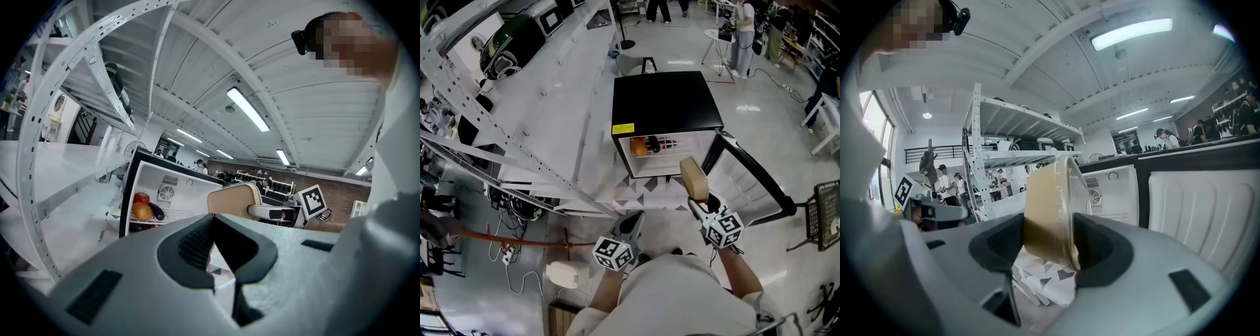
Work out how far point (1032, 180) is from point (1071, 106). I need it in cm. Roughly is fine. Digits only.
317

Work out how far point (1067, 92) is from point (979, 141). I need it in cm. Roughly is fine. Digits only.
235

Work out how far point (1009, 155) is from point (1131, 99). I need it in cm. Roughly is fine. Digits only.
402

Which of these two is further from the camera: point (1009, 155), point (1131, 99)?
point (1131, 99)

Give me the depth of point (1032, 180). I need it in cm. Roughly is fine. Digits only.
10

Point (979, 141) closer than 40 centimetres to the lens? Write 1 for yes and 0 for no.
0

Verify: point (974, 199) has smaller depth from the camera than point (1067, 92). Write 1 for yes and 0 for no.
1

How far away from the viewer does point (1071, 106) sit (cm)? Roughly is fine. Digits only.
262

